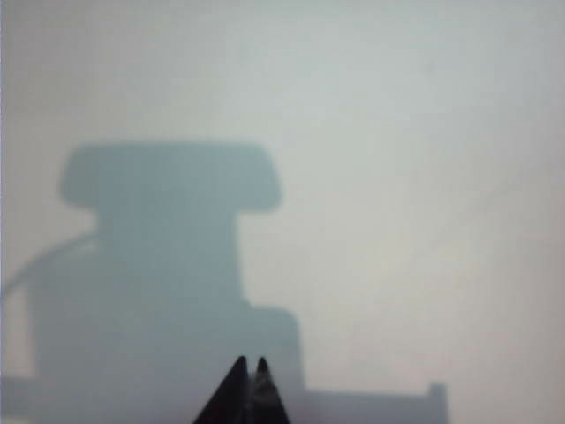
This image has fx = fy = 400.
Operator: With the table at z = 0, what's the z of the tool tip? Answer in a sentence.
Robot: The tips are 0.060m up.
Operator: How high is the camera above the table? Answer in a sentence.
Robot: It's 0.155m up.
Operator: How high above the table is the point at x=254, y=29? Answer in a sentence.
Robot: It's 0.000m up.
